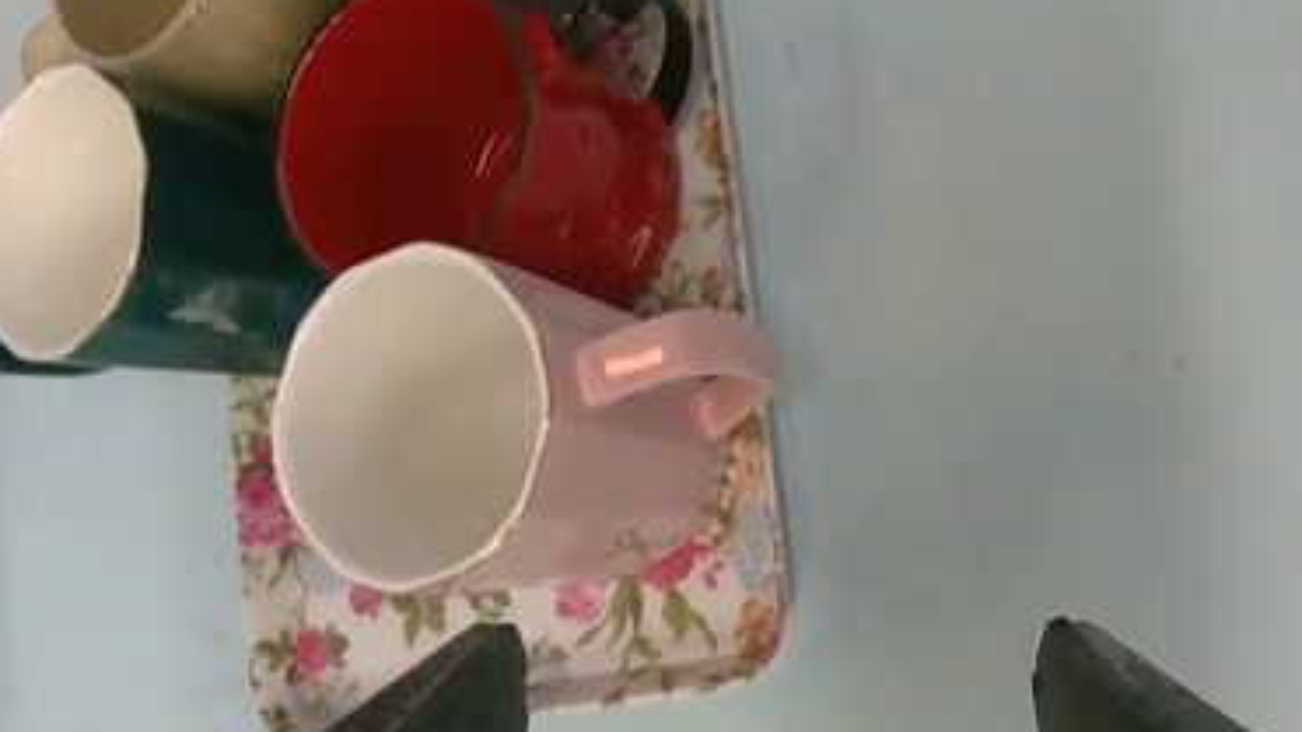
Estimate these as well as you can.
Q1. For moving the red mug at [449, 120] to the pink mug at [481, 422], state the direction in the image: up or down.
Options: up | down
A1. down

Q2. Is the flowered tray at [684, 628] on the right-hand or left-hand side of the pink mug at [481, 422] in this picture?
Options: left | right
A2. right

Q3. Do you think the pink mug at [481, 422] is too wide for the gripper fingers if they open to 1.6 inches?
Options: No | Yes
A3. Yes

